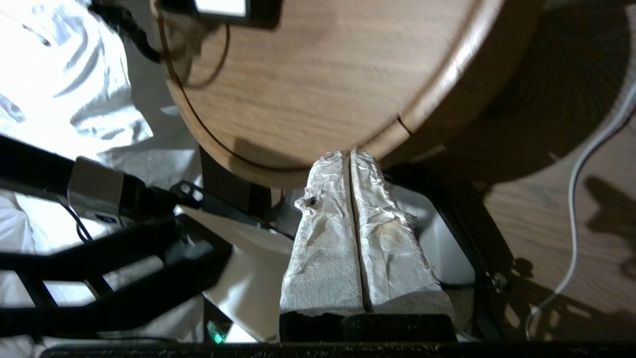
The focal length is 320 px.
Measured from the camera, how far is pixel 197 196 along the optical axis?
0.703 m

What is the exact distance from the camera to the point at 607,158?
61.1cm

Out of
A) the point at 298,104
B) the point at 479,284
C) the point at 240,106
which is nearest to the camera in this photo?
the point at 298,104

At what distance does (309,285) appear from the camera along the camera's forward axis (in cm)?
7.4

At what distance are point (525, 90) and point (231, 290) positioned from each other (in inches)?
27.76

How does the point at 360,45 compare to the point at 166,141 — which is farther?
the point at 166,141

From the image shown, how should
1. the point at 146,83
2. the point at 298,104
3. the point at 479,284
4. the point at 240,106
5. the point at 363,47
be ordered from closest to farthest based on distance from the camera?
the point at 363,47 < the point at 298,104 < the point at 240,106 < the point at 479,284 < the point at 146,83

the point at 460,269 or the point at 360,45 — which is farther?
the point at 460,269

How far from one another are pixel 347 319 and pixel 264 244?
0.315 m

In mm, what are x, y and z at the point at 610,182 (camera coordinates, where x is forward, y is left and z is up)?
(614, -570, -4)

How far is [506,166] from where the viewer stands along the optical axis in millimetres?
718

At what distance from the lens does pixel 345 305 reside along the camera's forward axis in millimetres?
71

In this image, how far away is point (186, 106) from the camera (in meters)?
0.391

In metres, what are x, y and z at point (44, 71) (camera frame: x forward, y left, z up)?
(0.581, 0.501, 0.201)

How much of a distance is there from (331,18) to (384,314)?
8.99 inches

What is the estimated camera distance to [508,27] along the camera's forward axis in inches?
7.84

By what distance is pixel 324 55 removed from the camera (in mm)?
249

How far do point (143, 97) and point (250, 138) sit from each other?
49.1cm

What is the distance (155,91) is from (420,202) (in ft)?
2.011

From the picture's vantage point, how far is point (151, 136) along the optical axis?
697mm

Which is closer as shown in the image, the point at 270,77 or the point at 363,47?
the point at 363,47

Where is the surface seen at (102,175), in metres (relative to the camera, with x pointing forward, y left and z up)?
(0.510, 0.346, 0.009)

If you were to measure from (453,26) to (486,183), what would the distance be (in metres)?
0.648
